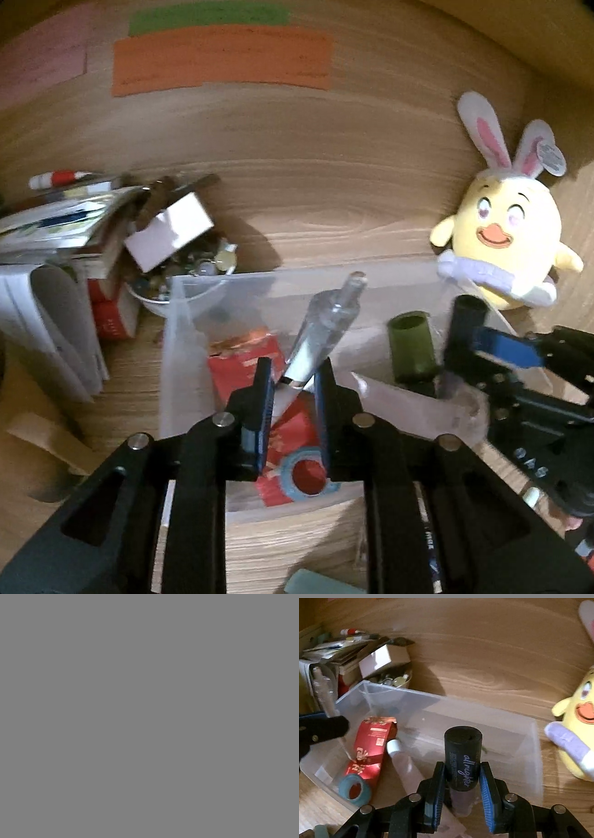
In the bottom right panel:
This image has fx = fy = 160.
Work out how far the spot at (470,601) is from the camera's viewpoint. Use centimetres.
The camera sees the spot at (470,601) at a depth of 21.2 centimetres.

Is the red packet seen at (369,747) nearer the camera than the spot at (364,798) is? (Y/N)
N.

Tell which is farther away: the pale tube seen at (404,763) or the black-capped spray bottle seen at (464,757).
Between the black-capped spray bottle seen at (464,757) and the pale tube seen at (404,763), the one that lies farther from the camera is the pale tube.

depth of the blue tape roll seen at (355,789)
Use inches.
Seen from the camera, the blue tape roll seen at (355,789) lies at a depth of 6.3 inches.

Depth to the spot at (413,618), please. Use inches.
Looking through the camera, the spot at (413,618) is about 10.1 inches away.

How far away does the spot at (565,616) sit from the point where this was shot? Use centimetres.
The camera is separated from the spot at (565,616) by 16.5 centimetres.

